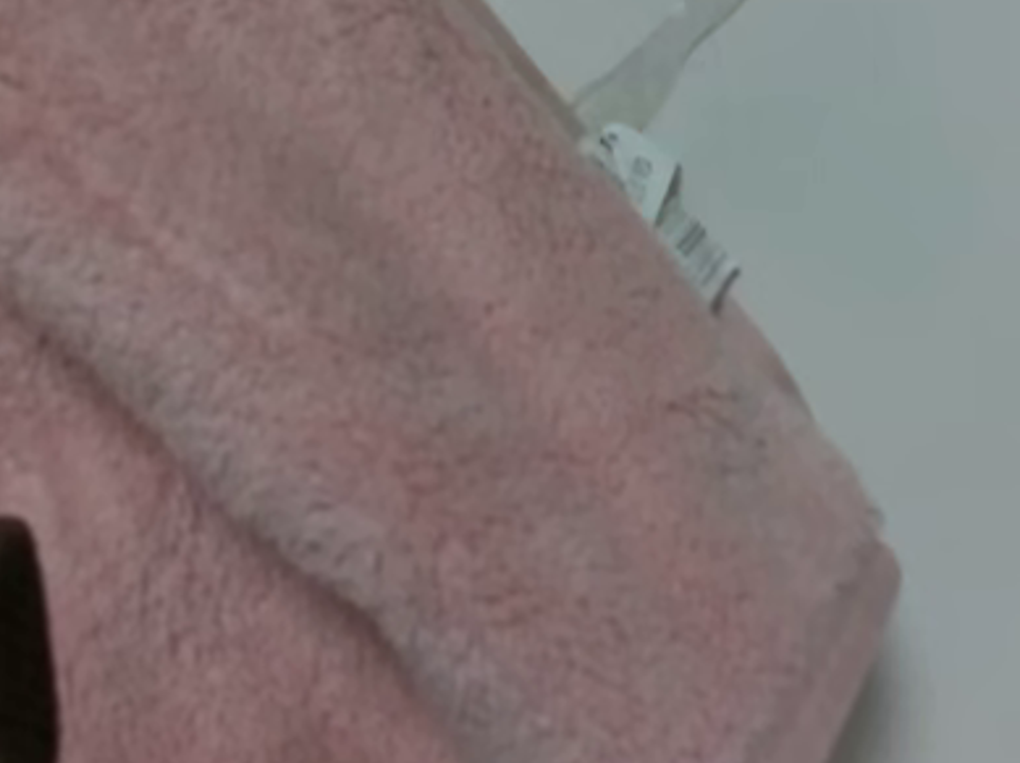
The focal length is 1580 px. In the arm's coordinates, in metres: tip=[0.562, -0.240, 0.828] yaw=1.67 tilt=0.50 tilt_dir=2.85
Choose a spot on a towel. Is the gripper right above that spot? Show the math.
Towel: pixel (195, 250)
Where the gripper would land: (556, 552)
Error right in the image ≈ -0.036 m
Error up in the image ≈ 0.031 m
Image right, in the arm's axes = (cos(yaw), sin(yaw)) = (cos(1.67), sin(1.67)) = (-0.099, 0.995)
Image up, in the arm's axes = (-sin(yaw), cos(yaw)) = (-0.995, -0.099)
Move = error right * image right + error up * image up = -0.036 * (-0.099, 0.995) + 0.031 * (-0.995, -0.099) = (-0.027, -0.039) m
Target = tip + move = (0.562, -0.240) + (-0.027, -0.039) = (0.535, -0.279) m
Length of the move = sqrt((-0.027)^2 + (-0.039)^2) = 0.047 m
Lined up (within 0.02 m)? 0.047 >= 0.02, so no
